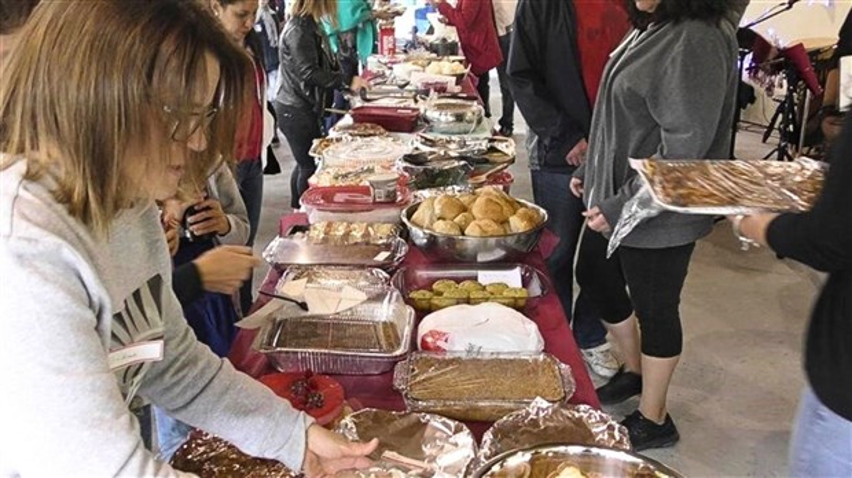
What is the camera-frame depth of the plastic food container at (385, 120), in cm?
286.1
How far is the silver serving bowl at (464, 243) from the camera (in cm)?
164.9
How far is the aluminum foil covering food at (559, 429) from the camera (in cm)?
106.7
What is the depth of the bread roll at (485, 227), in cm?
166.4
